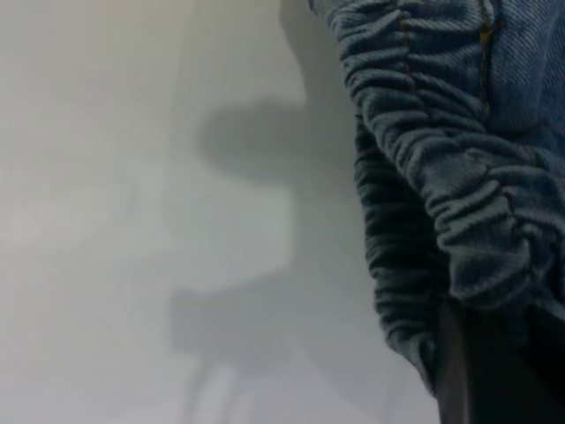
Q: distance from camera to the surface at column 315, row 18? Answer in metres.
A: Approximately 0.209 m.
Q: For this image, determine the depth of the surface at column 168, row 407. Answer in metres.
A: Depth: 0.218 m.
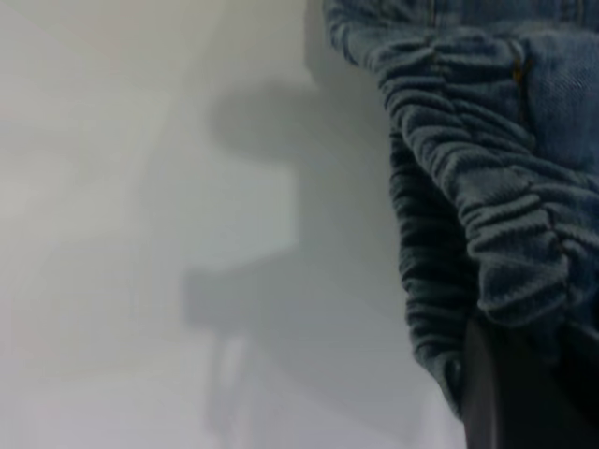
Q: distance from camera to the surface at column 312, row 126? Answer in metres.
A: Approximately 0.244 m.
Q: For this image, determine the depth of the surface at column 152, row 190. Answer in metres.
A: Depth: 0.247 m.
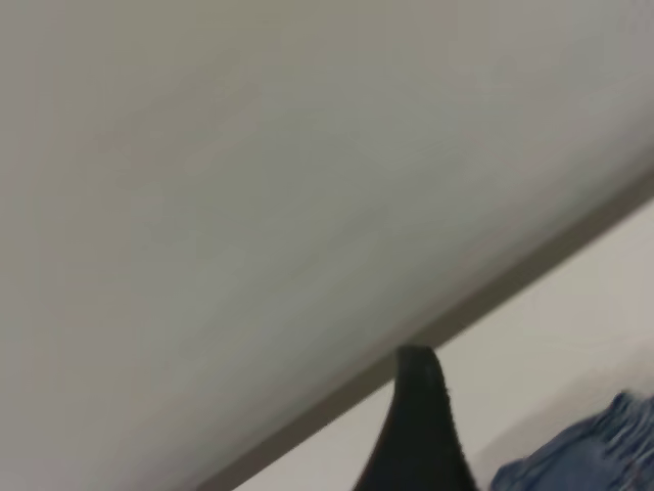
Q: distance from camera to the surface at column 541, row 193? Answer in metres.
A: Approximately 0.613 m.
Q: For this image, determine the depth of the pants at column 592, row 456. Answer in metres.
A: Depth: 0.473 m.
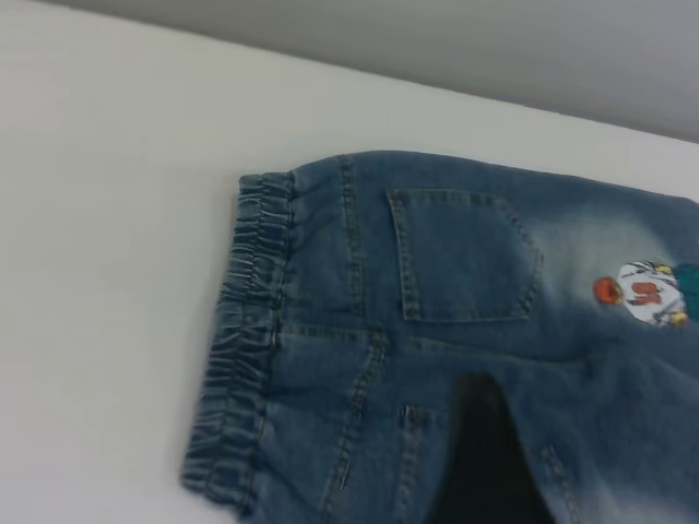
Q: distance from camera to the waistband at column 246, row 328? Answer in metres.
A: Approximately 0.460 m.
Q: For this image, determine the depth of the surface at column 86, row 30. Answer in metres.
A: Depth: 0.592 m.
